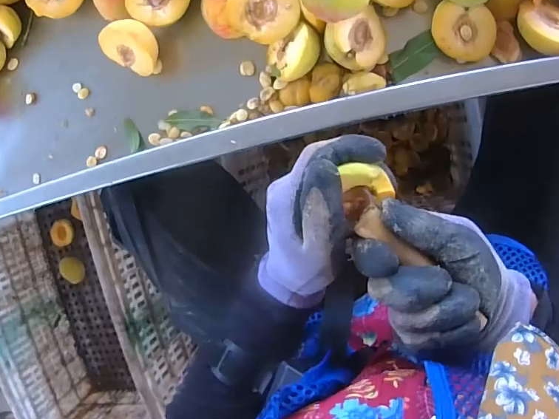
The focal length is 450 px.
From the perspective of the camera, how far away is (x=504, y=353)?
232 mm

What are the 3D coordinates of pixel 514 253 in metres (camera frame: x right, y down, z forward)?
(0.221, 0.040, 0.383)

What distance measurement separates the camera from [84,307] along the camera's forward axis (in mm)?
971

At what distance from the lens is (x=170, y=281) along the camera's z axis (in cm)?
50.1

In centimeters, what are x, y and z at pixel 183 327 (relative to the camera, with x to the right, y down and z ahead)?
(-11.3, 14.1, 51.8)

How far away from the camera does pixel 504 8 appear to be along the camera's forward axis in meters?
0.348

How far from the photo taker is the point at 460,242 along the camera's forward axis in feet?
0.899

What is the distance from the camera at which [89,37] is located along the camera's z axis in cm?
43.9

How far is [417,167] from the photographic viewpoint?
72.0 centimetres

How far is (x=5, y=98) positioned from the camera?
475 millimetres

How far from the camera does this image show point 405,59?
39.3 cm
